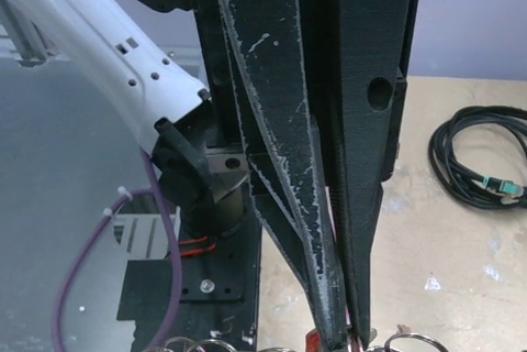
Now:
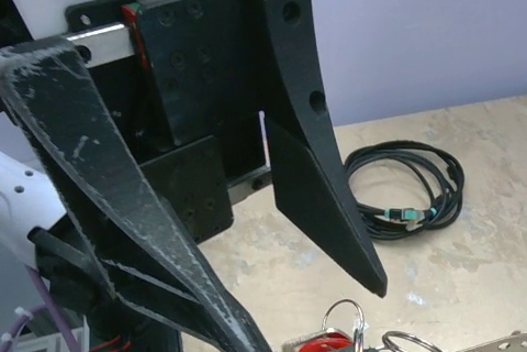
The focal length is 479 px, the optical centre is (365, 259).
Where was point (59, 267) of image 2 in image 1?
[174, 161]
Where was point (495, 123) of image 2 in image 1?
out of view
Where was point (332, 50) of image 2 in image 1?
out of view
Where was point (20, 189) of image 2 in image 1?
[155, 76]
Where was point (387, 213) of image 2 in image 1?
[485, 181]
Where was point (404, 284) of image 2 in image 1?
[484, 255]
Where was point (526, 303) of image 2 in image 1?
out of view
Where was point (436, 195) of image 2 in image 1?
out of view
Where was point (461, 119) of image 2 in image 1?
out of view
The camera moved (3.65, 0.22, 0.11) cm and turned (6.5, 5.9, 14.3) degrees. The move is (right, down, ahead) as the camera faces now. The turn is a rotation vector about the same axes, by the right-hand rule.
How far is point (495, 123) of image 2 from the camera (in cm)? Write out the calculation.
Match in image 1: out of view, so can't triangulate
Estimated depth ≈ 74.1 cm
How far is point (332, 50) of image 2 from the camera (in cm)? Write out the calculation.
Match in image 1: out of view, so can't triangulate
Estimated depth ≈ 65.9 cm
